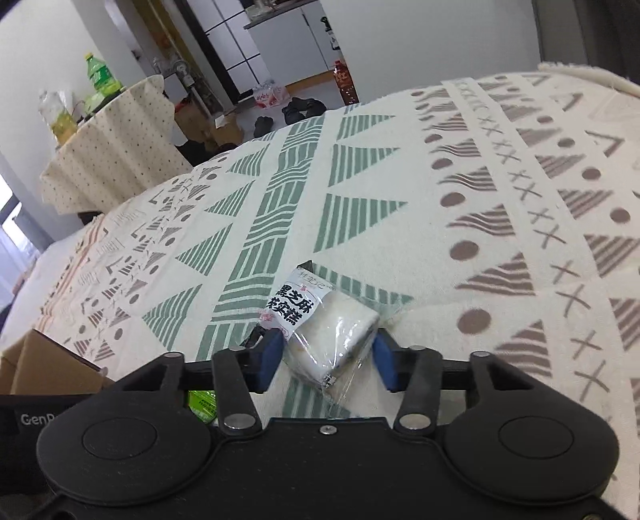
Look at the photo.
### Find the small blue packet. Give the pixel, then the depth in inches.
I don't see the small blue packet anywhere in the frame.

